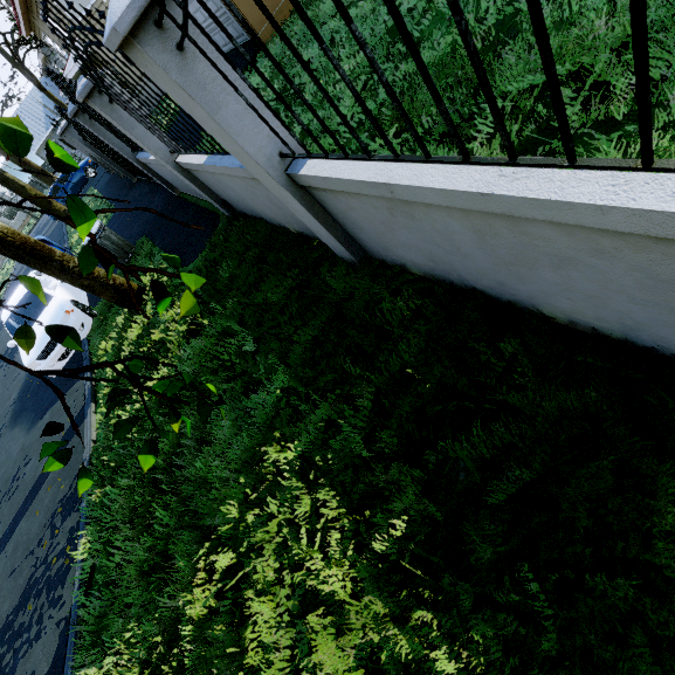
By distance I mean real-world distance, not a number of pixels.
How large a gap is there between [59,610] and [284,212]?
219 inches

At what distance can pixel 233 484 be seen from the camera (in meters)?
3.42

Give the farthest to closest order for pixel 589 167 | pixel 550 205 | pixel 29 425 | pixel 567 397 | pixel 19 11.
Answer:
1. pixel 19 11
2. pixel 29 425
3. pixel 567 397
4. pixel 550 205
5. pixel 589 167

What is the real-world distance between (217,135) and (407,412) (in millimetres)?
2550

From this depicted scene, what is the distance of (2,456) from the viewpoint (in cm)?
903

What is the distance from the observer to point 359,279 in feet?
12.8

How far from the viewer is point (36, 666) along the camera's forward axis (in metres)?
4.42

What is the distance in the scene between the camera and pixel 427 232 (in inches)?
95.1

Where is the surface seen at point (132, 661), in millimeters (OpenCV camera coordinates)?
(-1763, 2789, 3268)

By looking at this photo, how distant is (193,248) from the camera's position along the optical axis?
23.3ft

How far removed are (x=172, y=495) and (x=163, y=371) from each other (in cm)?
188

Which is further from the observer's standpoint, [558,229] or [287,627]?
[287,627]

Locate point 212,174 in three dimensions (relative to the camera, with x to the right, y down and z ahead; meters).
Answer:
(-1.68, -2.19, 5.02)

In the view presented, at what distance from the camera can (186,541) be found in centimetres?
356

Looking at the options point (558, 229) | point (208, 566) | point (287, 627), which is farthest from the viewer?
point (208, 566)

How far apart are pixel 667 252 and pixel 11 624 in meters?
8.07

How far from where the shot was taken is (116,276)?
6.82 m

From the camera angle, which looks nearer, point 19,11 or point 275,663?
point 275,663

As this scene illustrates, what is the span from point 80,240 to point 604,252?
19447mm

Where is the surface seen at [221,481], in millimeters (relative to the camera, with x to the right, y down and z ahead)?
(-1114, 1382, 3626)

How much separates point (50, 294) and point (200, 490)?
7957 millimetres

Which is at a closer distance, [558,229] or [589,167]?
[589,167]

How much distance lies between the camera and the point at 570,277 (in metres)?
1.85
